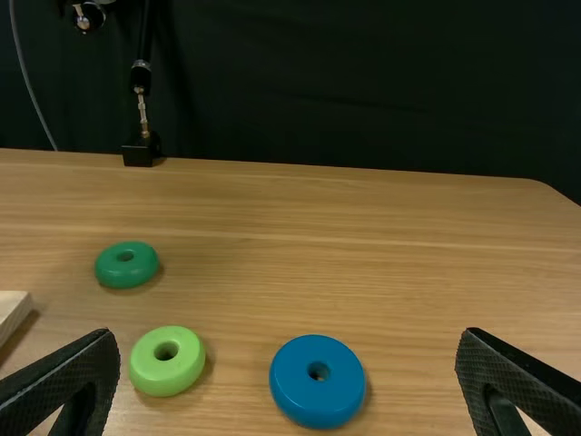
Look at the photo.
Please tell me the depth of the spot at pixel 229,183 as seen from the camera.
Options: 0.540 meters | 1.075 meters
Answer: 0.540 meters
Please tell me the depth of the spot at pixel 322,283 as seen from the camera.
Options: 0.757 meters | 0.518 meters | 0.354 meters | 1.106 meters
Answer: 0.354 meters
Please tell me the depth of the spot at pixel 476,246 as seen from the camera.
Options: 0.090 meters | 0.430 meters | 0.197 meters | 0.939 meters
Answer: 0.430 meters
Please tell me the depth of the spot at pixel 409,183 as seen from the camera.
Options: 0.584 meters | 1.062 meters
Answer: 0.584 meters
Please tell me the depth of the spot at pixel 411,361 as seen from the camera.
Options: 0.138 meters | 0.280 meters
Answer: 0.280 meters
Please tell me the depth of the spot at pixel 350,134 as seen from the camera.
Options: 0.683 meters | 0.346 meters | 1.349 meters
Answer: 0.683 meters
